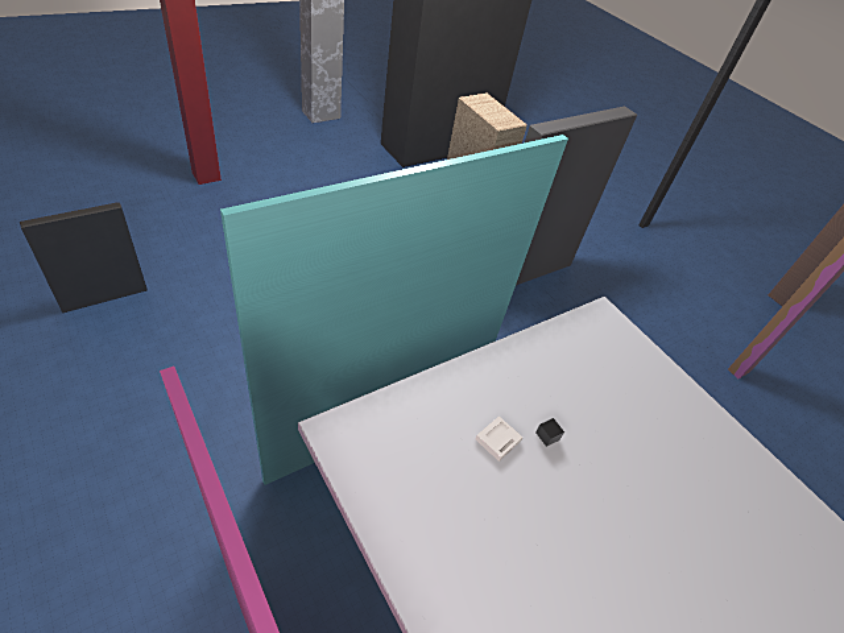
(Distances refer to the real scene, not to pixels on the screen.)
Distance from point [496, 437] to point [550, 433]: 10.7 cm
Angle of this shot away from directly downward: 44 degrees
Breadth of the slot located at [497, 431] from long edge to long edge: 2.0 cm
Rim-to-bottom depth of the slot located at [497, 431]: 0.3 cm
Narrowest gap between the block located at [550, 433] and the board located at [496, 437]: 4.0 cm
